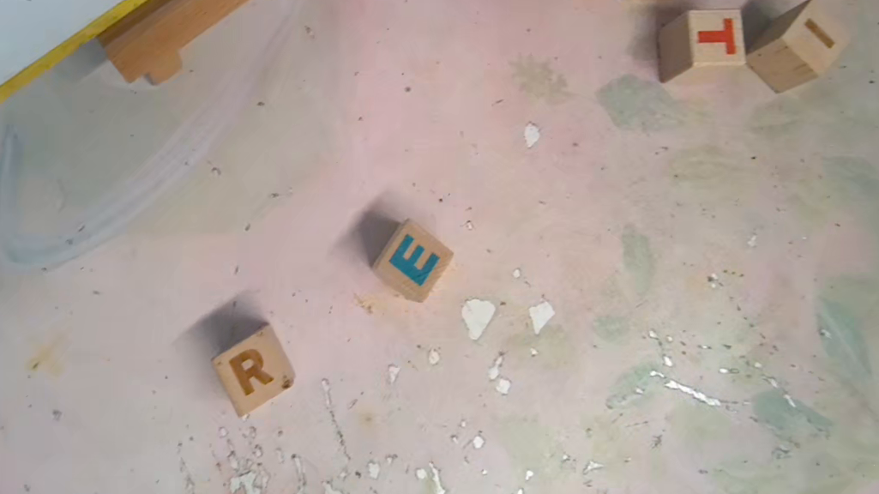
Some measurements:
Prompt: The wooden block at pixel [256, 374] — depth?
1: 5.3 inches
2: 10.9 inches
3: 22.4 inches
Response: 2

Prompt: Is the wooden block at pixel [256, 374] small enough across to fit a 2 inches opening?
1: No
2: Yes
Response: 2

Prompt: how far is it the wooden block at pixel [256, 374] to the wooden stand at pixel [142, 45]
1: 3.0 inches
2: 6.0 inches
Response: 2

